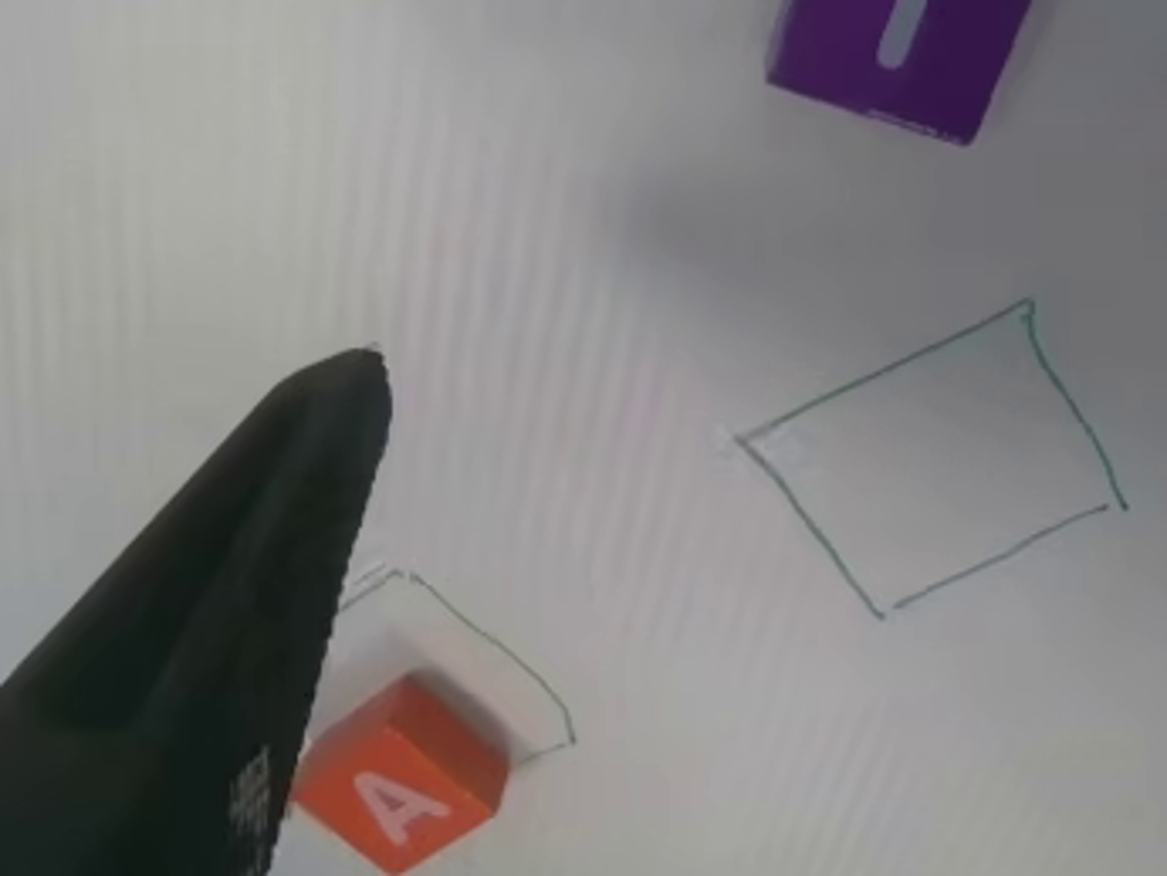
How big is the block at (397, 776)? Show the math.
Real size ~ 3.3 cm
Edges: (336, 723), (463, 835)
Apparent size = sqrt((463 - 336)**2 + (835 - 723)**2) = 169 px
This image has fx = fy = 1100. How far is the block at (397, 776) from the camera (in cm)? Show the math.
Depth = focal length * real size / apparent size = 1100 * 3.3 / 169 = 21.5 cm
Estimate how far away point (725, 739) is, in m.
0.220
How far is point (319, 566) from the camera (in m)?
0.104
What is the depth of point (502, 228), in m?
0.174
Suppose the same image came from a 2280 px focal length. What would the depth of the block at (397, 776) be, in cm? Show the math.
Depth = focal length * real size / apparent size = 2280 * 3.3 / 169 = 44.5 cm
